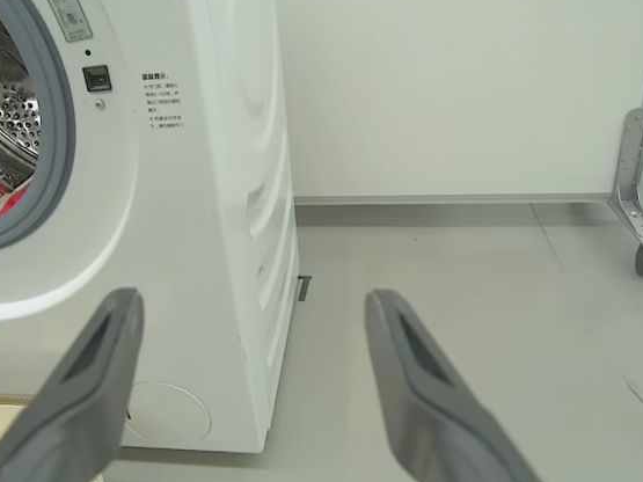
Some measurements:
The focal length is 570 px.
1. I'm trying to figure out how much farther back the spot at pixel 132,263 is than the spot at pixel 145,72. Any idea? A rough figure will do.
0.09 meters
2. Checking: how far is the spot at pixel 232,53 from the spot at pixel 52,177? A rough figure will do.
0.20 meters
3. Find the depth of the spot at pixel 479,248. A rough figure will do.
1.07 meters
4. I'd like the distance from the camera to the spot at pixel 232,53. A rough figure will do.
0.52 meters
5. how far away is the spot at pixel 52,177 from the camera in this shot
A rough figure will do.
0.48 meters
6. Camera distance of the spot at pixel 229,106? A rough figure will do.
0.50 meters
